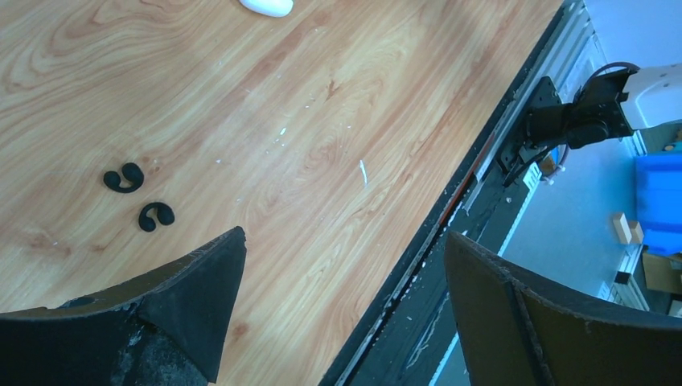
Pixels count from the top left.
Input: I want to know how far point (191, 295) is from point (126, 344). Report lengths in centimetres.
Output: 2.8 centimetres
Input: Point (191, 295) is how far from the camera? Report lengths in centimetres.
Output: 9.5 centimetres
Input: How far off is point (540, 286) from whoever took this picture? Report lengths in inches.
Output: 3.5 inches
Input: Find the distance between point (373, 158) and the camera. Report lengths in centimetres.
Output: 40.9 centimetres
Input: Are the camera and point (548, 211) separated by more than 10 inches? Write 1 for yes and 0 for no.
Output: 1
